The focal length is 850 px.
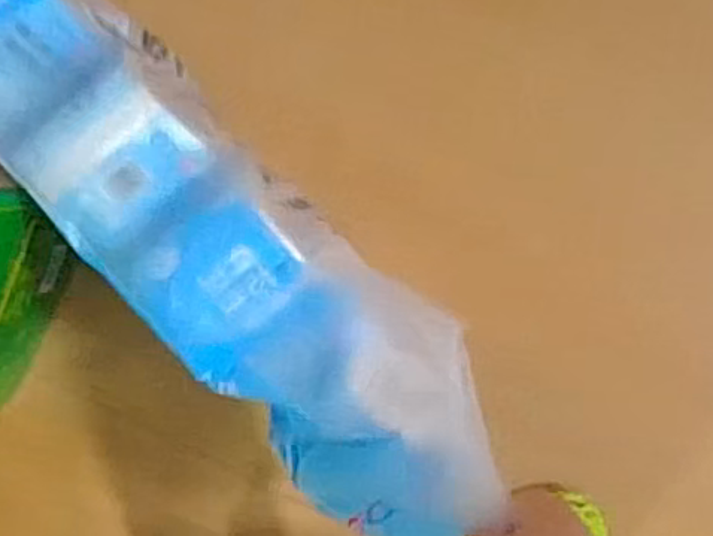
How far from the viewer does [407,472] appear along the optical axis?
0.61 meters

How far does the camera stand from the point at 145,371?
33.30 inches

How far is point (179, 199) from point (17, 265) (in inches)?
5.55

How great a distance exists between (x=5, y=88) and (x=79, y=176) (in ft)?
0.24

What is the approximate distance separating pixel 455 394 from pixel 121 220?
0.27 meters

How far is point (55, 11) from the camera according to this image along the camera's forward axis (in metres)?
0.62

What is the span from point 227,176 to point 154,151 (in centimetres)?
5.2

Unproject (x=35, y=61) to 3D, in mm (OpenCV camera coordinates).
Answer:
(-212, -137, 618)

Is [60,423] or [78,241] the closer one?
[78,241]

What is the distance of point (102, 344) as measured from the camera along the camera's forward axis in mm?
846

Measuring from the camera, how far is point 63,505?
33.65 inches

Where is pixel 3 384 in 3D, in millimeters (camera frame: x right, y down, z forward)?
(-294, 101, 767)

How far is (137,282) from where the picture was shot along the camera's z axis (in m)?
0.63

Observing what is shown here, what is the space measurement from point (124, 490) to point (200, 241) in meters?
0.34

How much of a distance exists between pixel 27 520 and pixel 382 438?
1.375 feet

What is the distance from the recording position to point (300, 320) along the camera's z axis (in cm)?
63.4

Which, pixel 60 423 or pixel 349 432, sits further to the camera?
pixel 60 423

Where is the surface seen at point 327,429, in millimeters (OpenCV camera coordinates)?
(-20, 122, 641)

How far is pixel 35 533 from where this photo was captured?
856mm

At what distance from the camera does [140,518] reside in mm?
842
